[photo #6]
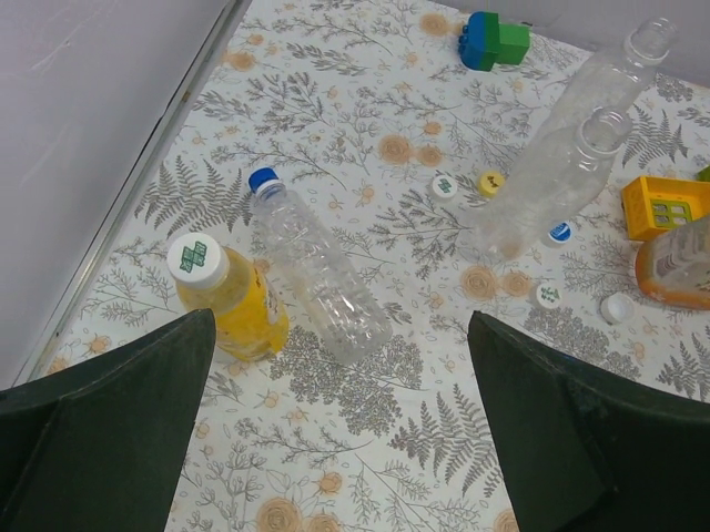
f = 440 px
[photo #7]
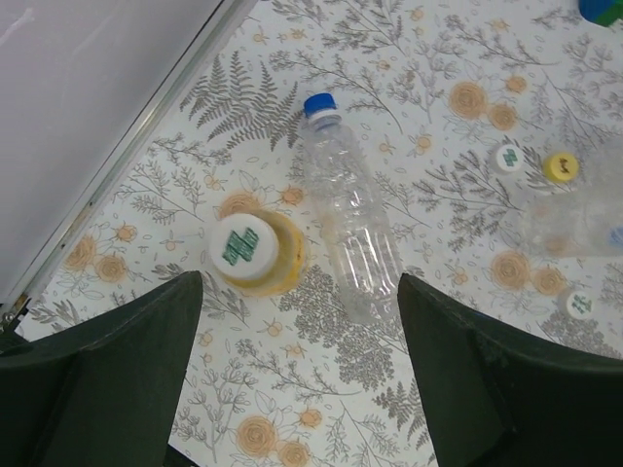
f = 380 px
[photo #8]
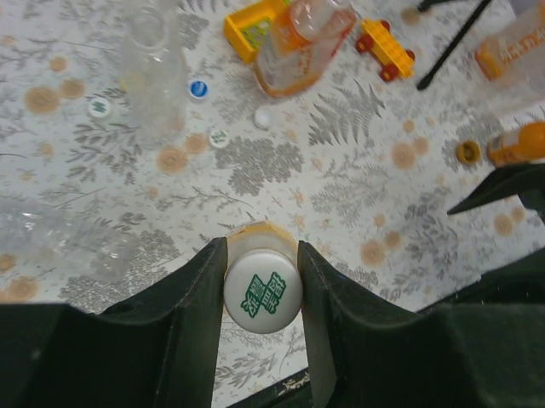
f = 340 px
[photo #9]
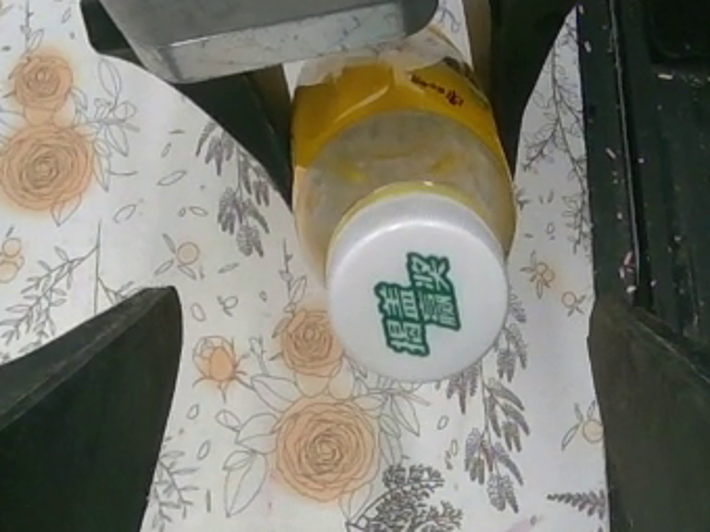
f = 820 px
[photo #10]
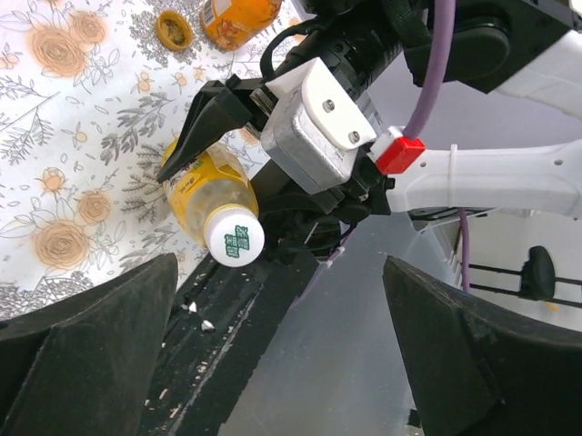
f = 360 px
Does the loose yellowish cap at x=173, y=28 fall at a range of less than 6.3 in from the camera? No
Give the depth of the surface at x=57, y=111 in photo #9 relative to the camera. Approx. 14.4 in
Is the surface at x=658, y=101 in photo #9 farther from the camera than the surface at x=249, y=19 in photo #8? No
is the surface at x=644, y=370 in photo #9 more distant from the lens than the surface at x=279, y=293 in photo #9 No
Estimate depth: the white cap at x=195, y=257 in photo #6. Approx. 9.1 in
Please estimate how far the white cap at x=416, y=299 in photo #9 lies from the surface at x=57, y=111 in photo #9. Approx. 11.2 in
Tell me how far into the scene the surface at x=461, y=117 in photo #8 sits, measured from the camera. Approx. 23.1 in
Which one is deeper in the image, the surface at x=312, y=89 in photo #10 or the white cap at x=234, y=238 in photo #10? The white cap at x=234, y=238 in photo #10
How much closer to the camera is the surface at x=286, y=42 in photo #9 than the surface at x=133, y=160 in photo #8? 13.5 in
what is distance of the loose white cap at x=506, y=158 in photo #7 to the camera Approx. 15.0 in
